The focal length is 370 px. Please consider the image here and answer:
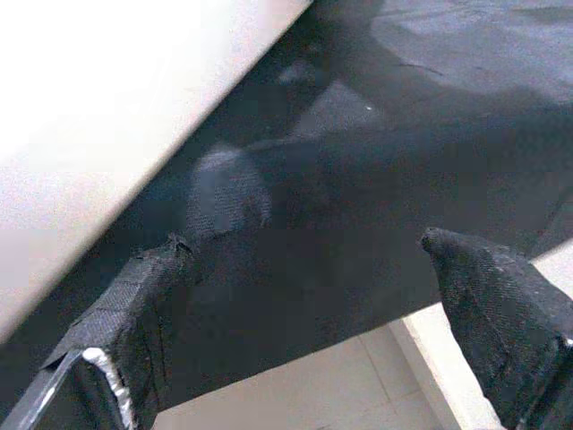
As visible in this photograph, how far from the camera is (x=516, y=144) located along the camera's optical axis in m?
0.172

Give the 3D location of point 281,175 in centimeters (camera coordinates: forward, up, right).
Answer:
(13.6, 1.5, -0.3)

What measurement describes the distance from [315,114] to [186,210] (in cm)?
6.8

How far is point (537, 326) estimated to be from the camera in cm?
6.4

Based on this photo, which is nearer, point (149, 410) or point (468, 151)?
point (149, 410)

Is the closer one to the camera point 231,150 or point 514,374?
point 514,374

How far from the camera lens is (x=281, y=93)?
0.534 feet

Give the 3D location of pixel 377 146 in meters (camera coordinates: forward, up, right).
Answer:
(0.148, 0.028, 0.035)

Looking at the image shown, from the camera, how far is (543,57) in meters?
0.208

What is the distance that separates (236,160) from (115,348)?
0.081m

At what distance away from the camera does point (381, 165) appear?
15.0 centimetres

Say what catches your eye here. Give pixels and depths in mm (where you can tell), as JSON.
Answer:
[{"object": "beige floor", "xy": [304, 386]}, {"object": "black woven cloth sheet", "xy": [430, 161], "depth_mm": 158}]

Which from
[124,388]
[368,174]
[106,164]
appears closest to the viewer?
[124,388]

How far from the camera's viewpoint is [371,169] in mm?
149

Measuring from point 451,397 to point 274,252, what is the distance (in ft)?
2.230

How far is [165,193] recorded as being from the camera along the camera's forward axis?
0.121 metres

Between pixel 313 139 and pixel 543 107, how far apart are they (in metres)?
0.116

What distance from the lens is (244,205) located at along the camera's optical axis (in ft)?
0.440
